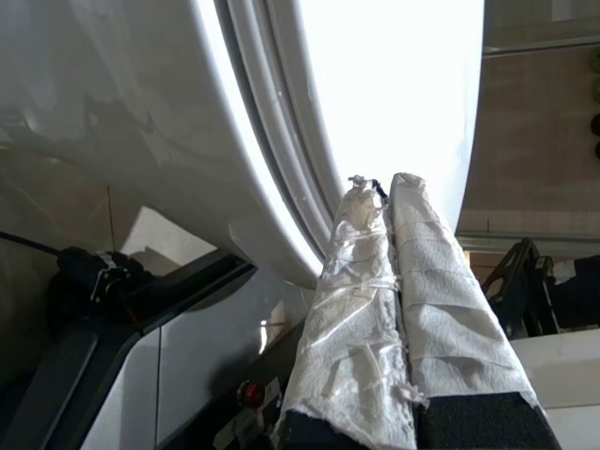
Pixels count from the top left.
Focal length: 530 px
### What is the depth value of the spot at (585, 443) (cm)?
29.5

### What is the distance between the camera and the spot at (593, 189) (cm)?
151.4

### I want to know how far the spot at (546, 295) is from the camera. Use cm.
63.7

